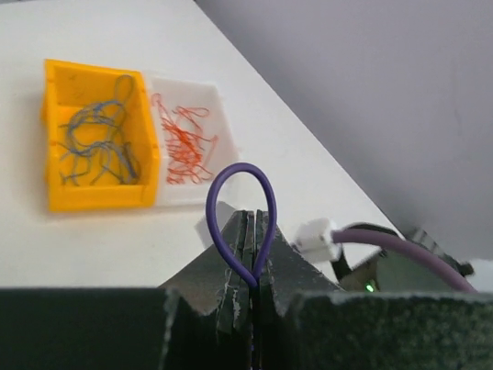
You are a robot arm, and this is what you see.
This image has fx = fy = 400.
**open gripper how much for the yellow bin? No need to be exact.**
Best guess: 118 mm.

**How long is the yellow bin in actual size? No need to be exact.**
I'd say 180 mm.

